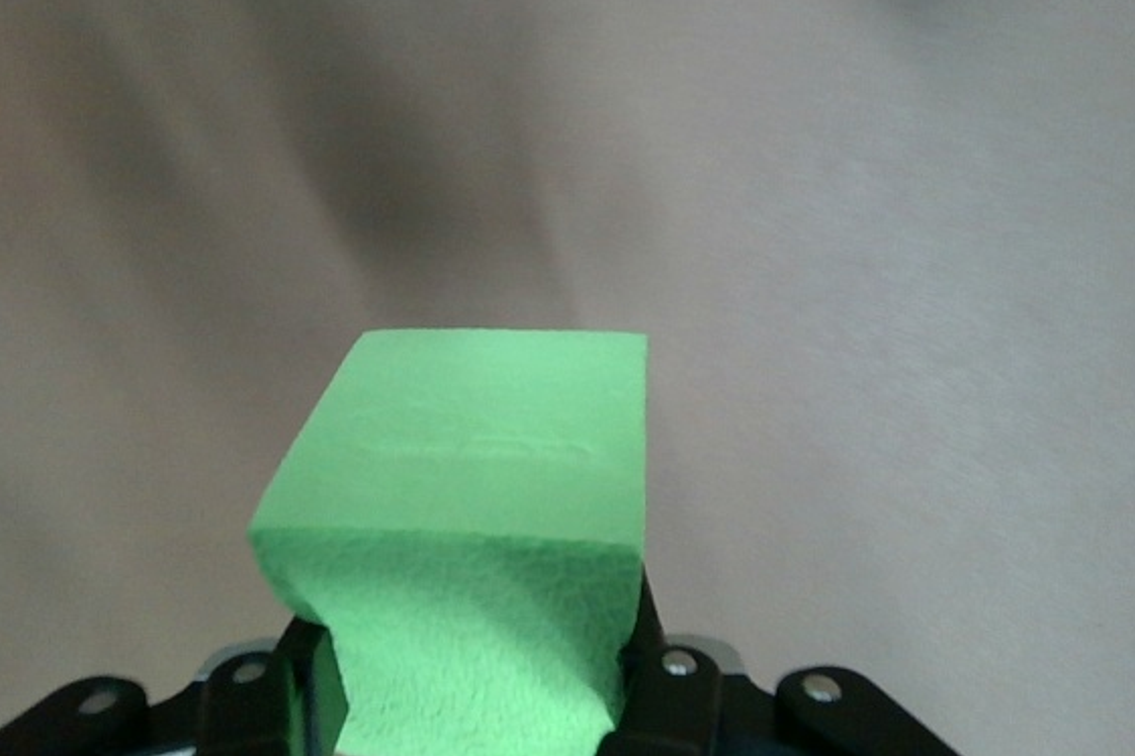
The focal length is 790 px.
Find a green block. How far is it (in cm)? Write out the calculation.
Pixel: (448, 516)
Edge pixels: (251, 540), (641, 555)
Apparent span = sqrt((641 - 251)^2 + (555 - 540)^2) = 390 px
Real span ≈ 5.6 cm
Depth = focal length * real span / apparent span = 790 * 5.6 / 390 = 11.3 cm
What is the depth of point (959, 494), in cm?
26.7
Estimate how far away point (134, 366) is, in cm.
31.4
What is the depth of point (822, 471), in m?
0.274
